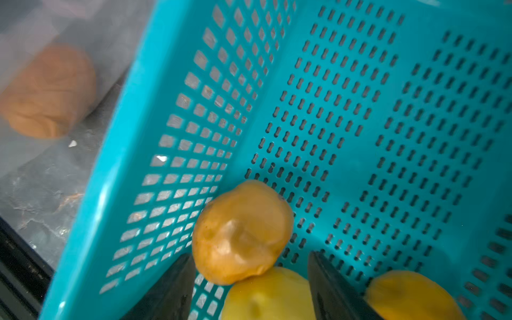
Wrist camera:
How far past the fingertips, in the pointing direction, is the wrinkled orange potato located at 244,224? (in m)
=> 0.028
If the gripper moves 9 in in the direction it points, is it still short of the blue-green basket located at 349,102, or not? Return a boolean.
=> false
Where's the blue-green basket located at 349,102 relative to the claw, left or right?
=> right
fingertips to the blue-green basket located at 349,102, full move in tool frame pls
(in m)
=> 0.085 to the right, then 0.059 up, then 0.100 forward
